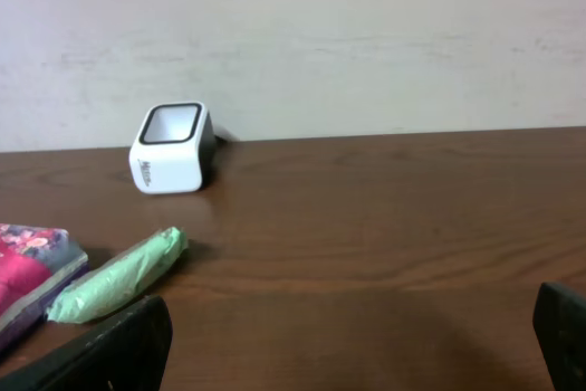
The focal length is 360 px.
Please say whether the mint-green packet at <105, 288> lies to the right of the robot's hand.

nope

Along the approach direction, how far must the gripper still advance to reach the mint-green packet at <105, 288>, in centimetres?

about 15.6 centimetres

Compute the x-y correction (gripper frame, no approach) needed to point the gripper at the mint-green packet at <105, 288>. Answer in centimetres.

19.2 centimetres left and 12.0 centimetres down

